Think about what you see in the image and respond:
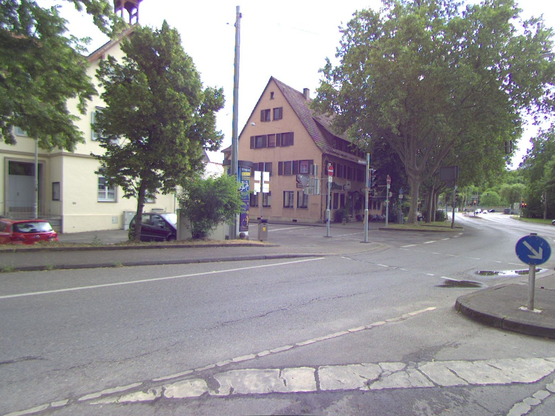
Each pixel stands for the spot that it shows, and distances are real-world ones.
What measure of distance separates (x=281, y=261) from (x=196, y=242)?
3.34m

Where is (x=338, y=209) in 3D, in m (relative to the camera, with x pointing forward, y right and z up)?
(34.52, 6.20, -0.20)

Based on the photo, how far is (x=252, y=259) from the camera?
9.41 meters

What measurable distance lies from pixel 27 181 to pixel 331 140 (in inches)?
1215

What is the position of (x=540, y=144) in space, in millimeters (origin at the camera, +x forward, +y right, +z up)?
(71344, 55861, 12952)

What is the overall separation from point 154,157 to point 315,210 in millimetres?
23095

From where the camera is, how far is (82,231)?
820 inches

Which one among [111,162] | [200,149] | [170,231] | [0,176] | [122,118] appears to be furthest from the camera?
[0,176]

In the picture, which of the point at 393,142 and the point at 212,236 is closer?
the point at 212,236

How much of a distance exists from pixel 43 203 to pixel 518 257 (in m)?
25.2

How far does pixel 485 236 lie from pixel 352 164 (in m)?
20.2

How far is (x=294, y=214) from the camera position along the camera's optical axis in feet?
111

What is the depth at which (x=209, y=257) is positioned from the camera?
9.23m

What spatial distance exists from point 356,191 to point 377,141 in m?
6.09

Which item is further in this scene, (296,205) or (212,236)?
(296,205)

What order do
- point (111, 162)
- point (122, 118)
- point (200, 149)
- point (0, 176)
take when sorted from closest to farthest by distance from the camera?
point (122, 118)
point (111, 162)
point (200, 149)
point (0, 176)

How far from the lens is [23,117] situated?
12.6 meters

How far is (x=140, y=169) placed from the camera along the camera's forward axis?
451 inches

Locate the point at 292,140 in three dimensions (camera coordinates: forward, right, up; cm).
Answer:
(3397, 148, 646)

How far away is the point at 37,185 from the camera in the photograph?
877 inches

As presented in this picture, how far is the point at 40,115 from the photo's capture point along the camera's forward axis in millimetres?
12865

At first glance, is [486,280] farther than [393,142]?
No

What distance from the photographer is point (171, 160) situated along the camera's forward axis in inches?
391
